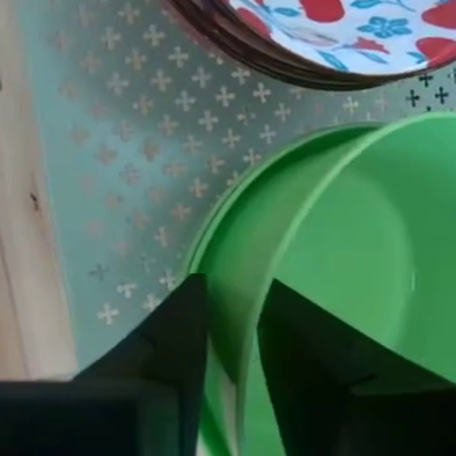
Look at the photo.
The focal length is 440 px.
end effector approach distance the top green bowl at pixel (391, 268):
1.6 inches
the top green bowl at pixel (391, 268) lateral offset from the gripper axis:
right: 2.4 inches
